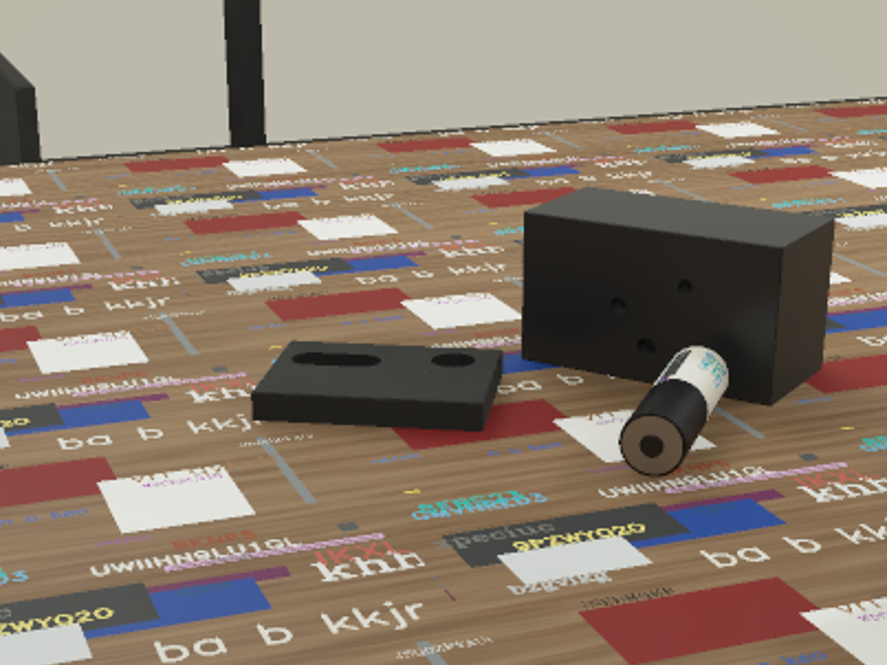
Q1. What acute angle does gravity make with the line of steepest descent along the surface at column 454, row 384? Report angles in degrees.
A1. 90

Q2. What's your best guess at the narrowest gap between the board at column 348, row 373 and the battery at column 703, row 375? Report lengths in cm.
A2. 5.0

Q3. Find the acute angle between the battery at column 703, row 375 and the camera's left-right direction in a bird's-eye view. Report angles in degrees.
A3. 71

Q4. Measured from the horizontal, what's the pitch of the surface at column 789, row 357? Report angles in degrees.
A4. 90

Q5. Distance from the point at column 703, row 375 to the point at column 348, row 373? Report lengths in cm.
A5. 12.1

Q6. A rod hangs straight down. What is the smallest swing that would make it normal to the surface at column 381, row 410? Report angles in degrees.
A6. 88

